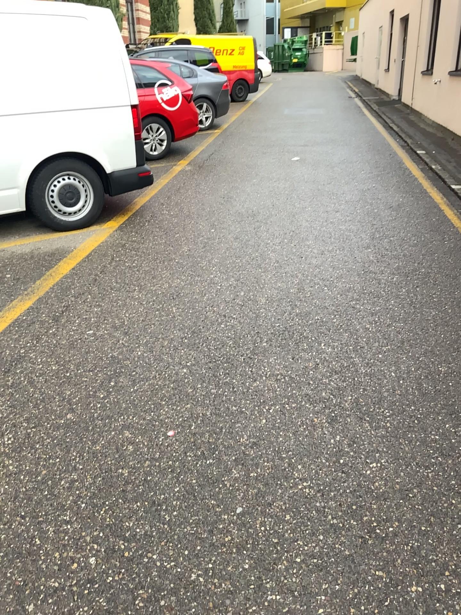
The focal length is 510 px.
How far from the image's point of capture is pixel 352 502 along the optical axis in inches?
74.7

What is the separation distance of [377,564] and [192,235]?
134 inches

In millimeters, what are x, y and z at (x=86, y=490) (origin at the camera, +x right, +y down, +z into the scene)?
(-548, 725, 1958)

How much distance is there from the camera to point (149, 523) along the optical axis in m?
1.82

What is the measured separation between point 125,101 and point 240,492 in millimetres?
3934

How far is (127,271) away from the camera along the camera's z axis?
13.0 feet

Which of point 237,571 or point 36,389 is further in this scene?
point 36,389

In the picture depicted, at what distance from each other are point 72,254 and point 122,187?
1.04 meters

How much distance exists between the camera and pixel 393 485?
197 cm

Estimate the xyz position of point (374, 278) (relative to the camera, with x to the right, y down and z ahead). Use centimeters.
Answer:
(108, -16, 380)

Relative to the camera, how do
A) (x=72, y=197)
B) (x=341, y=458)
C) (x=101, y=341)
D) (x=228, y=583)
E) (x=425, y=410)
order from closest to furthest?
(x=228, y=583), (x=341, y=458), (x=425, y=410), (x=101, y=341), (x=72, y=197)

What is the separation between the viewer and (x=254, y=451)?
2.15 meters

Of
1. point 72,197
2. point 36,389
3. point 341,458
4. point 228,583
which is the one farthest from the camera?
point 72,197

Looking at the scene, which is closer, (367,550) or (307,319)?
(367,550)

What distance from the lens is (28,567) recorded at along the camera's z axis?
167cm

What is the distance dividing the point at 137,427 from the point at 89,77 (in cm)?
342

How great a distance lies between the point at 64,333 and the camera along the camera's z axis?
306cm

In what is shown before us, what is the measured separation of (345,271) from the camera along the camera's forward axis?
3.94m

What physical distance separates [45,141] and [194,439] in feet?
10.6

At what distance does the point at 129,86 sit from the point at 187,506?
406 centimetres

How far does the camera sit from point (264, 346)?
294cm

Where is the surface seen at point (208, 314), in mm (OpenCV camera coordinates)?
(-133, 90, 3295)

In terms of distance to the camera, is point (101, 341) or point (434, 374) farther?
point (101, 341)
